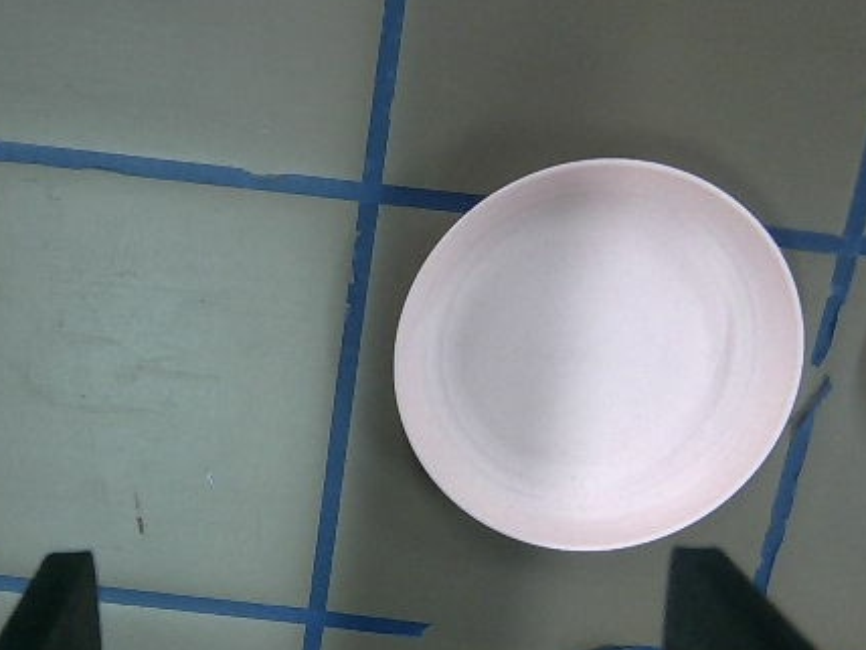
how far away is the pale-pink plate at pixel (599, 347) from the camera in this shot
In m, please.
0.482 meters
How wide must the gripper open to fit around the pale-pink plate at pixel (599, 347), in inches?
7.8 inches
